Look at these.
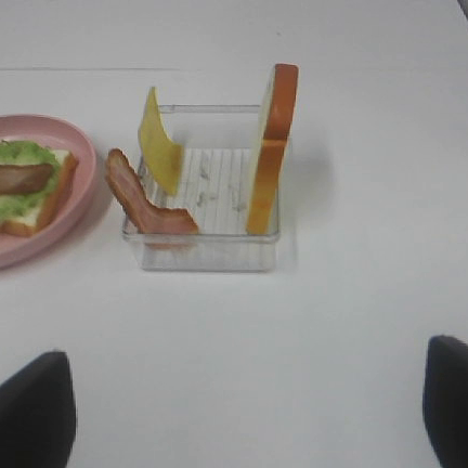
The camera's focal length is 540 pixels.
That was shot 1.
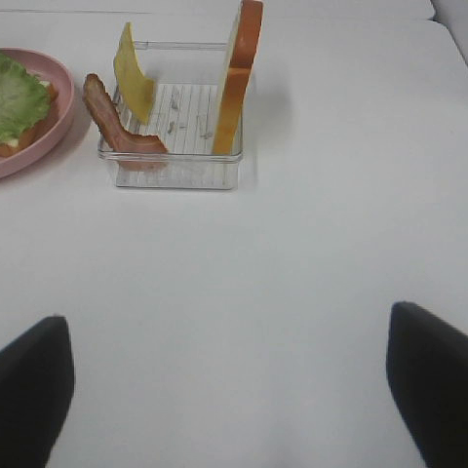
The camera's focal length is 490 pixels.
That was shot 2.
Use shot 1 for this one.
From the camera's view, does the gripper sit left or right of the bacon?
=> right
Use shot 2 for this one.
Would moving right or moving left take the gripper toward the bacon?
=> left
